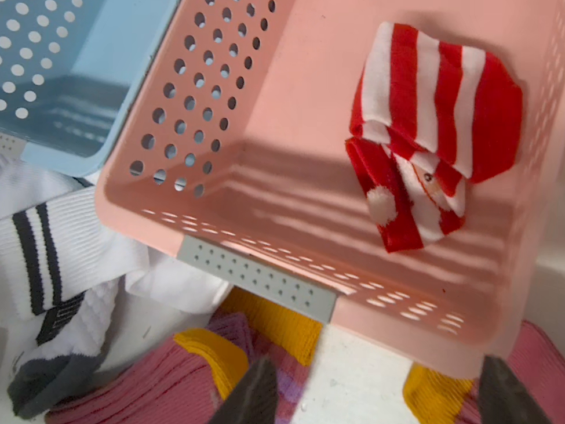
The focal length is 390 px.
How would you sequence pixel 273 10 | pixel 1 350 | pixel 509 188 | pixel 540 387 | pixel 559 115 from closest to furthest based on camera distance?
pixel 559 115 < pixel 540 387 < pixel 509 188 < pixel 273 10 < pixel 1 350

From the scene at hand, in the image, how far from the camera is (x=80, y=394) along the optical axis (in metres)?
0.306

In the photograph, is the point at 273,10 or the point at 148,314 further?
the point at 148,314

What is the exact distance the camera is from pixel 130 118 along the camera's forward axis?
22.8cm

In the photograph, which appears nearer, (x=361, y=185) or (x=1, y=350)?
(x=361, y=185)

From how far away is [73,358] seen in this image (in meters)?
0.287

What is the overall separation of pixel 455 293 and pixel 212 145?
0.587ft

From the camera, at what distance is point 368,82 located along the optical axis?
0.613 feet

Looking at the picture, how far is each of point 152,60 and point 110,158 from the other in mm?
54

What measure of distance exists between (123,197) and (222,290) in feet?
0.234

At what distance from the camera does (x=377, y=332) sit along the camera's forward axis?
0.147m

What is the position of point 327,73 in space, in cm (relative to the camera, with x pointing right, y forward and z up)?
(3.2, 27.0, 9.3)

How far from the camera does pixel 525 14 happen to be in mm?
208

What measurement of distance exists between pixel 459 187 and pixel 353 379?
0.117m

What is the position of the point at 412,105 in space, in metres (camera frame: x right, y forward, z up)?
(0.065, 0.182, 0.049)

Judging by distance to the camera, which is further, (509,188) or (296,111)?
(296,111)

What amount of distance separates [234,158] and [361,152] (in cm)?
10.4

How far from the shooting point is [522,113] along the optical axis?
0.664 ft

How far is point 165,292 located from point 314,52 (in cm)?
18.7

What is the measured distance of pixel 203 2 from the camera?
0.782 feet

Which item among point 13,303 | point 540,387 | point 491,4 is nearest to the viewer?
point 540,387

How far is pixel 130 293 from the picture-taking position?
0.307 meters

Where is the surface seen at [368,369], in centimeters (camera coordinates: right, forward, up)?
(5.0, 22.8, -8.1)
